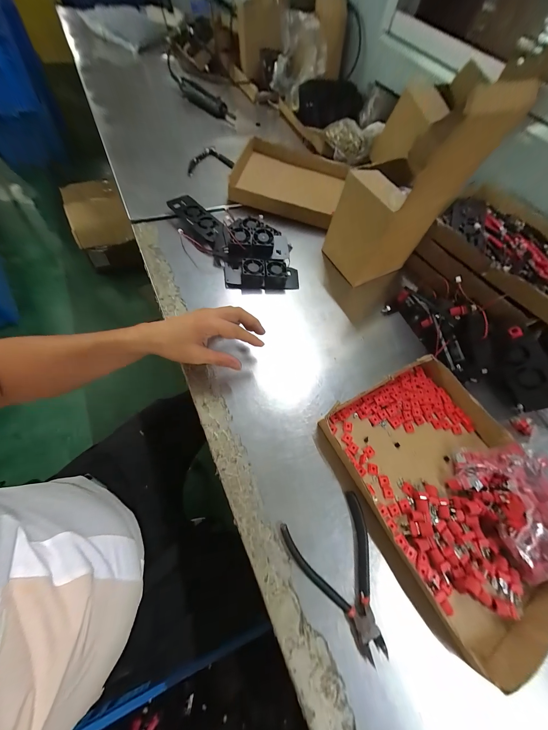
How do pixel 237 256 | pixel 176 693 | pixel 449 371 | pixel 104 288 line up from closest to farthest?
pixel 449 371, pixel 237 256, pixel 176 693, pixel 104 288

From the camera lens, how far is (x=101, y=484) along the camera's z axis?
450mm

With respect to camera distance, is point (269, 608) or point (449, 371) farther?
point (449, 371)

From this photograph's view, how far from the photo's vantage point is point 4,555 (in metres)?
0.225

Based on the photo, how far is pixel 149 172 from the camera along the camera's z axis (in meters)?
0.618

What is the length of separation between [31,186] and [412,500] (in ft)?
8.165

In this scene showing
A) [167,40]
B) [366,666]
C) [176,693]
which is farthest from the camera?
[167,40]

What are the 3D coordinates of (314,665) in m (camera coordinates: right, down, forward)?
(0.040, 0.300, 0.247)

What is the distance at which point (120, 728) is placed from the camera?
59.4 cm

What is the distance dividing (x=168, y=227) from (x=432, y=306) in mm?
537

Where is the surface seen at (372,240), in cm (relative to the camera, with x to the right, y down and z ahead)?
(17.3, -22.0, 43.5)

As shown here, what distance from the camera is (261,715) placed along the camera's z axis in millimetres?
581

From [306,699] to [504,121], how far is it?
64.9cm

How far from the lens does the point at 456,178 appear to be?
1.135 ft

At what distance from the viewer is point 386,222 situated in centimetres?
38.7

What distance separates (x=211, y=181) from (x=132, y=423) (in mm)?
615

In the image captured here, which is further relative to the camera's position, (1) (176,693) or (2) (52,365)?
(1) (176,693)

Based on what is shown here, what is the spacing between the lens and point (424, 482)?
1.108ft

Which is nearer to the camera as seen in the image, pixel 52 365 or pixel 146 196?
pixel 52 365

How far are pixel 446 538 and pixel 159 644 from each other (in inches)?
17.48

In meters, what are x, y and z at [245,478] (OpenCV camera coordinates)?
(-0.036, 0.145, 0.316)

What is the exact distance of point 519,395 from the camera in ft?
1.320

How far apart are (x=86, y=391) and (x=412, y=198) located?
121.1 centimetres
